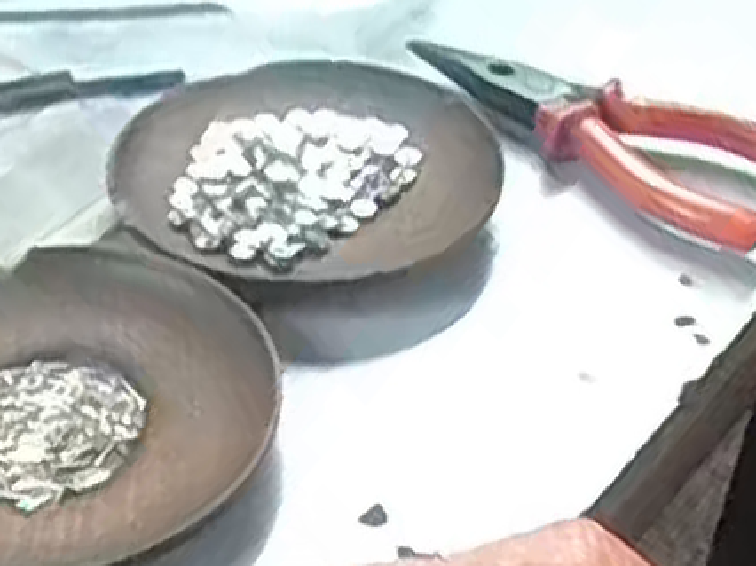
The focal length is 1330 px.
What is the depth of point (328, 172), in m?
0.40
